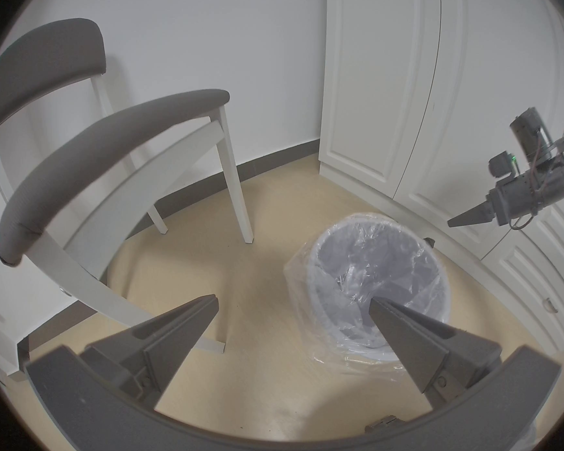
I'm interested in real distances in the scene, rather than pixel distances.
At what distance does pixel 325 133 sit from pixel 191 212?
68.0cm

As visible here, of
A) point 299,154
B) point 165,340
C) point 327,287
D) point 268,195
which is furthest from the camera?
point 299,154

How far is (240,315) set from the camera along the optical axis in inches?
15.80

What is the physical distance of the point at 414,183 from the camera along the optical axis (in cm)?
45.1

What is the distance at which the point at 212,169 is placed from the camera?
69.1 cm

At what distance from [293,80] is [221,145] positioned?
630mm

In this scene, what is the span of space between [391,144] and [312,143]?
1.929 feet

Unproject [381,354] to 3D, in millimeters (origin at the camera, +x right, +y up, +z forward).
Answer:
(109, -147, 142)

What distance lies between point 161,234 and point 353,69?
0.95m

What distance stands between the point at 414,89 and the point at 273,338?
0.77 m

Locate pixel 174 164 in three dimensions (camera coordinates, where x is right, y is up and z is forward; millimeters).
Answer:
(-136, 74, 181)

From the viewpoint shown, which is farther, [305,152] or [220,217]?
[305,152]

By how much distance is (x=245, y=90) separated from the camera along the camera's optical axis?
1.816 ft

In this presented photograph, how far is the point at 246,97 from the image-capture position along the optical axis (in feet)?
1.89

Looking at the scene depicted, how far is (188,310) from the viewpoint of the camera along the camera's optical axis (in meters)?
0.07

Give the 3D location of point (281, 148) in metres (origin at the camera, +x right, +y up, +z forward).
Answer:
(-0.005, 0.417, 0.852)

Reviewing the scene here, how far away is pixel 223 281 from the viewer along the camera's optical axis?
1.541ft

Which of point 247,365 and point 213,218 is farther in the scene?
point 213,218

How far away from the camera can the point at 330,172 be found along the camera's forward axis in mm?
770

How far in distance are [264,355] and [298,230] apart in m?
0.40

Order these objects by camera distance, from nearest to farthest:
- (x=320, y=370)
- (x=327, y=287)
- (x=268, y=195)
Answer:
(x=327, y=287), (x=320, y=370), (x=268, y=195)

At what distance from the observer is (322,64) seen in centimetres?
63.5
